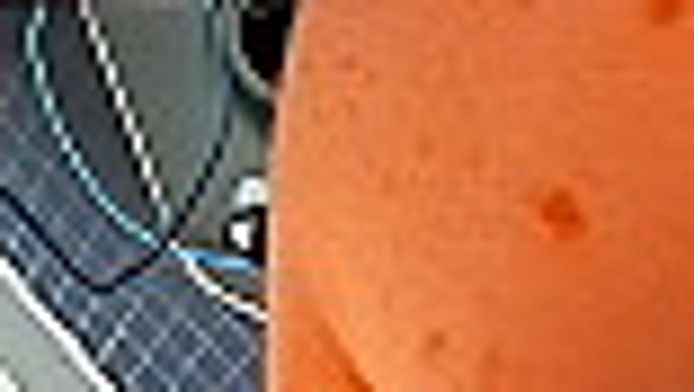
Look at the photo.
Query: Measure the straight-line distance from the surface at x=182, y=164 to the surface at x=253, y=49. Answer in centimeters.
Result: 10.3 cm
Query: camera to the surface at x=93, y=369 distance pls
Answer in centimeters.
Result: 107.0 cm
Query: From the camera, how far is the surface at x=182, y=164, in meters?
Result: 0.478 m
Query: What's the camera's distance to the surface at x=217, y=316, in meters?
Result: 0.911 m
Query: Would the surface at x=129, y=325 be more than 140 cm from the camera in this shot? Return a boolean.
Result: false
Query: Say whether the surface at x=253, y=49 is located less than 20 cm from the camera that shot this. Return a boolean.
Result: false
